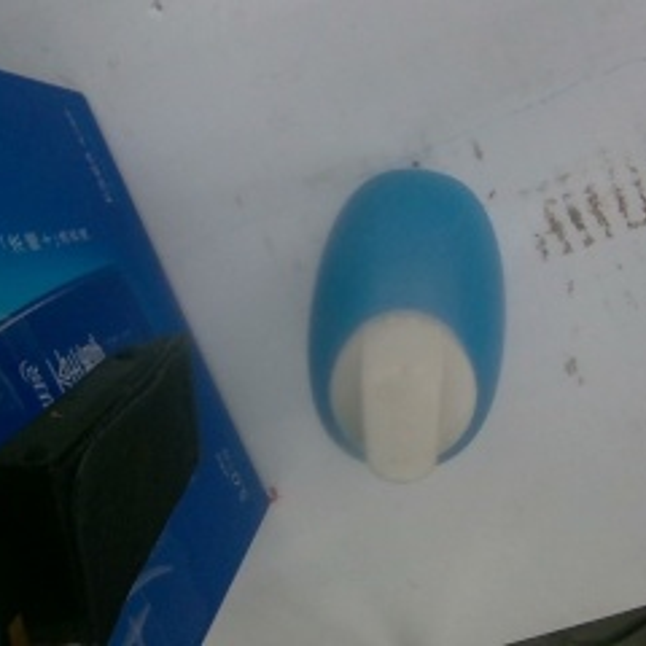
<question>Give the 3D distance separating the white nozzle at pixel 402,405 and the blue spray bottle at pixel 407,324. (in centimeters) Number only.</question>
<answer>1.9</answer>
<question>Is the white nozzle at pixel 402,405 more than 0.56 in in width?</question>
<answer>Yes.</answer>
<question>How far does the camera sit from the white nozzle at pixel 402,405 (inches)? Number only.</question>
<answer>4.7</answer>
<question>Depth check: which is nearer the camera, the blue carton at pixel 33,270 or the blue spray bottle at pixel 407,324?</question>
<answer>blue spray bottle</answer>
